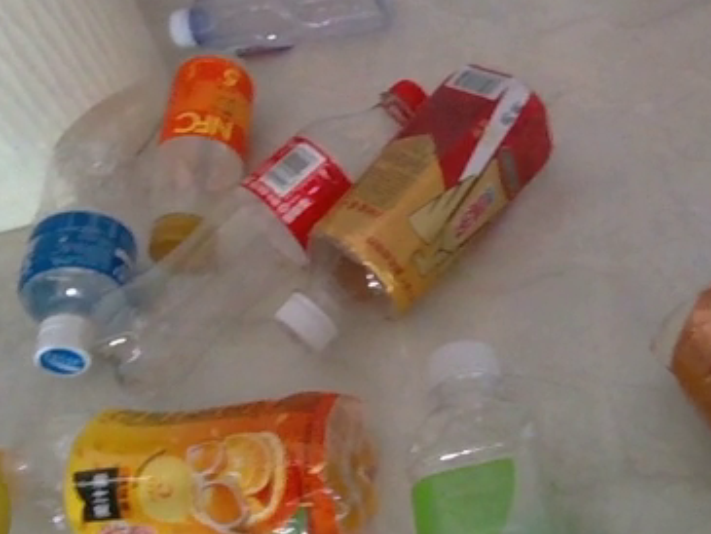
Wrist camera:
Rotating the image by a half turn, which half holds the green-label bottle @ (484, 509), left or right?
Answer:
Left.
For someone standing in front of the camera and facing it, is the green-label bottle @ (484, 509) to their left or right?
Answer:
Left.
